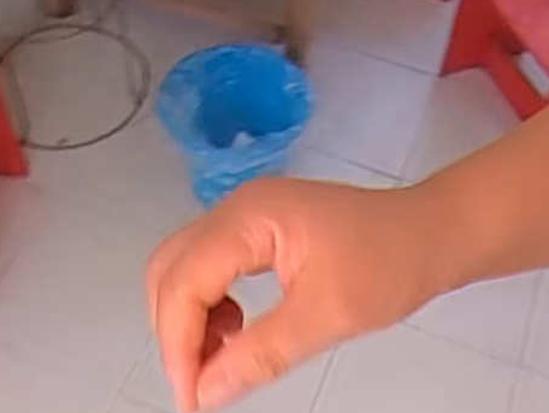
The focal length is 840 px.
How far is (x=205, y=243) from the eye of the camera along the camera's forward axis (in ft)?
1.01

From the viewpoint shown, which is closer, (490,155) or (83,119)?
(490,155)

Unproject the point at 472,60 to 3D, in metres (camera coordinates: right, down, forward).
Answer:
(0.460, -0.337, 1.924)

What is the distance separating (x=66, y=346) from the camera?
1443 mm

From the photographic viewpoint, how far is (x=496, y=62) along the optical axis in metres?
1.94

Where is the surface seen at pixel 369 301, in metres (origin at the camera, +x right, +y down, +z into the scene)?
(0.034, 0.034, 0.306)

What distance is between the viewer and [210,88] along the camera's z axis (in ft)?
5.19

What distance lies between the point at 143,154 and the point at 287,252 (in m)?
1.27

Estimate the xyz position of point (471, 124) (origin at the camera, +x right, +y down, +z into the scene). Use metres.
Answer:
(0.434, -0.180, 1.838)

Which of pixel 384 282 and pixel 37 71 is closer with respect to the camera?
pixel 384 282

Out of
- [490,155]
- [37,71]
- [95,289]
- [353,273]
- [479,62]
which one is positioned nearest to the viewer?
[353,273]

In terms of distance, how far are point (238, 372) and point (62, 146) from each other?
1508 mm

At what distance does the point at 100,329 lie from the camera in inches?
57.13

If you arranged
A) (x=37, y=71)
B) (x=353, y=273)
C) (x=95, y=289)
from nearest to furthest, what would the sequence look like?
(x=353, y=273)
(x=95, y=289)
(x=37, y=71)

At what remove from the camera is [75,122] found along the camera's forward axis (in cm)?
177.1

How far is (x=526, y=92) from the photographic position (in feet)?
6.52

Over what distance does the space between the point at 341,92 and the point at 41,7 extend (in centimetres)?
65.4

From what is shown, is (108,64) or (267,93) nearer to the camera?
(267,93)

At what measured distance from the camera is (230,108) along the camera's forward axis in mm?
1659

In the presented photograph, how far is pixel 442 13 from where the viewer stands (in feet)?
6.78

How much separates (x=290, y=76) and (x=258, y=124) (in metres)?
0.19

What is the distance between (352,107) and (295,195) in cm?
137.0

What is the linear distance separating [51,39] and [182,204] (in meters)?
0.53
